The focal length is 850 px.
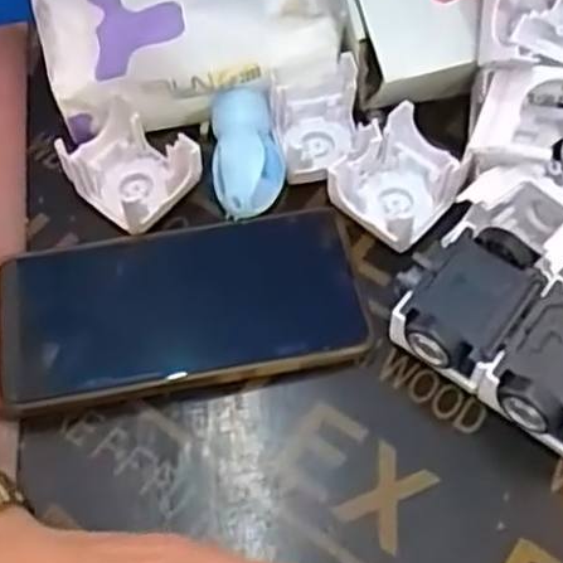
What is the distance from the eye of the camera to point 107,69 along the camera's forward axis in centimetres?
39.8

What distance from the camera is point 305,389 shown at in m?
0.376

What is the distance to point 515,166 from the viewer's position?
1.260 feet

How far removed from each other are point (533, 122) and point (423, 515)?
18.9cm

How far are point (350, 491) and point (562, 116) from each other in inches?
7.89

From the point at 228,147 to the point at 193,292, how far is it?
75 millimetres

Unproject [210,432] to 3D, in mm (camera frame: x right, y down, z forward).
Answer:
(-30, 62, 366)

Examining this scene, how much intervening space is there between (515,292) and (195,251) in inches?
5.69

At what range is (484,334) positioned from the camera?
344mm

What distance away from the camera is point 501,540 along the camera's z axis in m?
0.345

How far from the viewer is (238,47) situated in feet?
1.337

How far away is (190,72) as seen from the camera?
40.9 centimetres

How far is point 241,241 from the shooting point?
40.7 centimetres

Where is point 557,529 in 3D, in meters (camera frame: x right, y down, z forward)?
(0.107, 0.095, 0.347)

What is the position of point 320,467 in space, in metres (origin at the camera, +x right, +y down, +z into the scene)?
(0.016, 0.075, 0.359)

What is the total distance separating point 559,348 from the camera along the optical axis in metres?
0.344

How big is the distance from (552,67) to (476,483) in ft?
0.583
